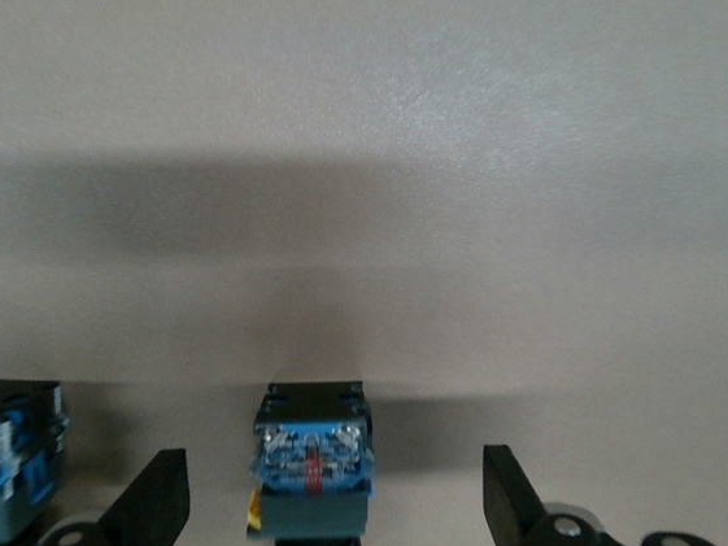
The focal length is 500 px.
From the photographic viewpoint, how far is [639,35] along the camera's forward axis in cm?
14.6

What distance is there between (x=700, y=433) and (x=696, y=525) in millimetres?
38

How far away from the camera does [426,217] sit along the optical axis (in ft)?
0.510

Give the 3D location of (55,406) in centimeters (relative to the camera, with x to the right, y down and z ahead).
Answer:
(-10.0, 4.3, 16.2)

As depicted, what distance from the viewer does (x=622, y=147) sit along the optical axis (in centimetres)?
15.3

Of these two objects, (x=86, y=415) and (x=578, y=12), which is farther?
(x=86, y=415)

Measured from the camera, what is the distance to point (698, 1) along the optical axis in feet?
0.473

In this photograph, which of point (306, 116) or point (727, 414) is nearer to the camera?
point (306, 116)

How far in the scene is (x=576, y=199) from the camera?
15.6cm

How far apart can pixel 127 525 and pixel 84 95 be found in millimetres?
117

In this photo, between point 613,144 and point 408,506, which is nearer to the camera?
point 613,144

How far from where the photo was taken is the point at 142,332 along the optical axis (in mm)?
161

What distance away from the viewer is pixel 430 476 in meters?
0.176

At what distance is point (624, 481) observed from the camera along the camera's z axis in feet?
0.587

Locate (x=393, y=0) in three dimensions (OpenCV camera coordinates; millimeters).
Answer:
(8, -77, 141)

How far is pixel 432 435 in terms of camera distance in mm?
172

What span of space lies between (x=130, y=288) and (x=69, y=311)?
0.021m

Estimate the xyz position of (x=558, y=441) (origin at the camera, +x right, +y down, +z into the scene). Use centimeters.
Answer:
(6.8, 5.9, 17.4)

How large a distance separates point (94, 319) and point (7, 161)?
5.3 cm

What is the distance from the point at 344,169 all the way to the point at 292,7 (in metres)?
0.047

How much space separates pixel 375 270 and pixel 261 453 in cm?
6.4
